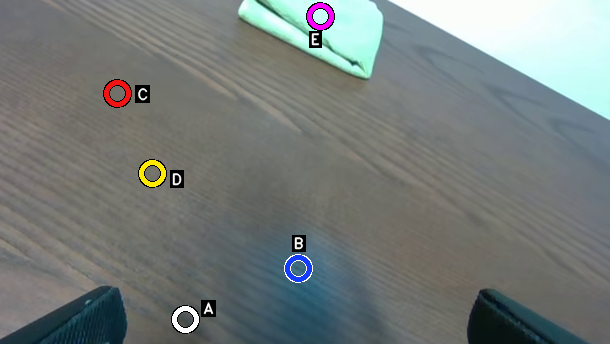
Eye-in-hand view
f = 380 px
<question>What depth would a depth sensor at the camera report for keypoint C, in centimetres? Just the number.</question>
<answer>27.4</answer>
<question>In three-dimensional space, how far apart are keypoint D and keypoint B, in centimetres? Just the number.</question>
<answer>11.4</answer>
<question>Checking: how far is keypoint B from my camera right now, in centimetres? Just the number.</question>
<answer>24.1</answer>
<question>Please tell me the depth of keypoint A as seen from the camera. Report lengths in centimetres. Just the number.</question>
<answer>19.9</answer>
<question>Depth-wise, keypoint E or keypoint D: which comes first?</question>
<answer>keypoint D</answer>
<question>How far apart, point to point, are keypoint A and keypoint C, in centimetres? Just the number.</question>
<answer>17.3</answer>
